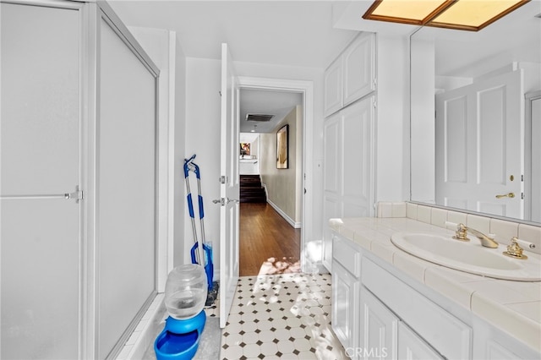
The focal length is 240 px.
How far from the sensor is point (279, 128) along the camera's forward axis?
20.4 feet

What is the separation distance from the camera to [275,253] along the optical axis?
3.10 m

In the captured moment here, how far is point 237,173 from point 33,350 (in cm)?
160

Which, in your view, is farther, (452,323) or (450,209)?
(450,209)

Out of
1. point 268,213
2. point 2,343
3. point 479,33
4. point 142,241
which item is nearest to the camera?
point 2,343

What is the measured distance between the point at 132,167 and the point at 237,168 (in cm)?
88

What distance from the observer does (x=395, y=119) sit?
158 centimetres

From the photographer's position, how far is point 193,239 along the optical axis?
7.47ft

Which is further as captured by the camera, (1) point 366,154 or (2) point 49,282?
(1) point 366,154

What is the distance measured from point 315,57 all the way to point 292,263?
223 centimetres

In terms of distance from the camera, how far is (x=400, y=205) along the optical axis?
1559 mm

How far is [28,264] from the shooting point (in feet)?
3.38

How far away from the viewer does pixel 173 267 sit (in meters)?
2.01

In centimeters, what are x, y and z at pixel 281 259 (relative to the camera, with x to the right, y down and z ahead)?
(14, 98, 292)

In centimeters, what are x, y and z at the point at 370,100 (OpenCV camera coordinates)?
(69, -54, 163)

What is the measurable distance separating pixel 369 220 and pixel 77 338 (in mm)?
1602

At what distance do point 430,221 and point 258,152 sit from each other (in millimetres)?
9571

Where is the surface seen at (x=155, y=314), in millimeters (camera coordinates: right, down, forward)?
(-807, 943, 1655)

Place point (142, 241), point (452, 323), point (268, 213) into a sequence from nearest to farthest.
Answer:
point (452, 323) → point (142, 241) → point (268, 213)

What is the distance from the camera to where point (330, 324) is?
5.56 ft

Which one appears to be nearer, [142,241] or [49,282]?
[49,282]

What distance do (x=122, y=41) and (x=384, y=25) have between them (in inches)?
62.1

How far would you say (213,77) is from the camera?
2.38 metres
